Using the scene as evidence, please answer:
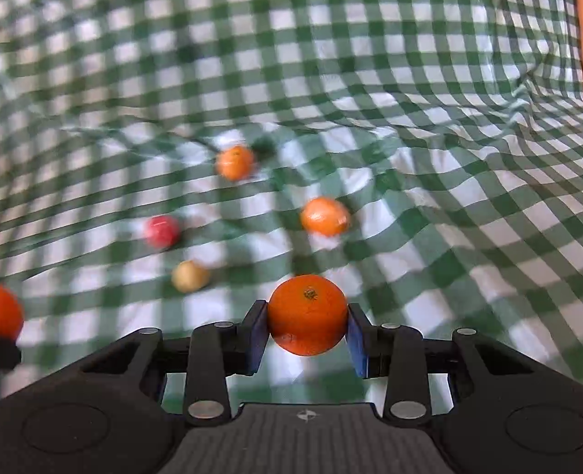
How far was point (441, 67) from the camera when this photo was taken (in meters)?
0.478

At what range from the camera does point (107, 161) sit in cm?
40.5

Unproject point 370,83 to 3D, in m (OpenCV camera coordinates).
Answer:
(0.117, -0.230, 0.469)

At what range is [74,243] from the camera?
31.2 centimetres

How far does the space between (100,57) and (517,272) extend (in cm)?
57.3

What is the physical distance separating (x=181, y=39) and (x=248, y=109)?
0.496ft

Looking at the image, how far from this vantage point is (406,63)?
1.556 feet

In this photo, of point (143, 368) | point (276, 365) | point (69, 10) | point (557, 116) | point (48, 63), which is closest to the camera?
point (143, 368)

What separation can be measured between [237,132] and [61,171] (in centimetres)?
26.6

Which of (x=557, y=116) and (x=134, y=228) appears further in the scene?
(x=557, y=116)

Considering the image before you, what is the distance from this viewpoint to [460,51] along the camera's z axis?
468 mm

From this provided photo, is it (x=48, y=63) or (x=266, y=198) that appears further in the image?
(x=48, y=63)

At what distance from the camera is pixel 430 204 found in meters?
0.280

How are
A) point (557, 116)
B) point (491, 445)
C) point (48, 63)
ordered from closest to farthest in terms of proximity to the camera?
1. point (491, 445)
2. point (48, 63)
3. point (557, 116)

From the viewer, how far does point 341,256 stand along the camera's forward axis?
0.905ft

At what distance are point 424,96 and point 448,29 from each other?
147 millimetres

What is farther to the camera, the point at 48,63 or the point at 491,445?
the point at 48,63

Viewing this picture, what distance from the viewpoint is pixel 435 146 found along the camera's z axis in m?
0.344

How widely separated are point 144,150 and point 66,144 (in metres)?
0.145

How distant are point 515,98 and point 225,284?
0.543 metres

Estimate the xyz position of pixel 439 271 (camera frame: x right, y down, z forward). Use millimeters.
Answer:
(108, 26, 234)

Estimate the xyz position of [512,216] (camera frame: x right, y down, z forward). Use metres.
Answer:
(0.205, -0.018, 0.271)

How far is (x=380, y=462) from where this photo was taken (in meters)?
0.044
